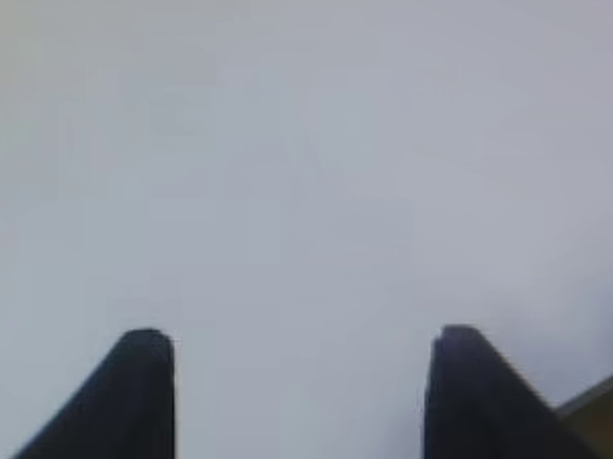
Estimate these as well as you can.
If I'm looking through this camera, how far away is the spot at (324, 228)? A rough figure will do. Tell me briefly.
About 42 centimetres from the camera.

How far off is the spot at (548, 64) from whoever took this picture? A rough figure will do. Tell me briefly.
I'd estimate 48 centimetres.

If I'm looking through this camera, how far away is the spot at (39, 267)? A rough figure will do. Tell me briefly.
Roughly 41 centimetres from the viewpoint.

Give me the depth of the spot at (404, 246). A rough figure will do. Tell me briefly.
Approximately 42 centimetres.

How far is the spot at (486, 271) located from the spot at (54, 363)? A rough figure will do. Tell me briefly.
About 17 centimetres apart.

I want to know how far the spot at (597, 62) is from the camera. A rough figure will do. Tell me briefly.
About 48 centimetres.

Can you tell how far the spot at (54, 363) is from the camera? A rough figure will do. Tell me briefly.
It's 39 centimetres away.

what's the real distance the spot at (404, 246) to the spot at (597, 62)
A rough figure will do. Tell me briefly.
Best guess: 14 centimetres.

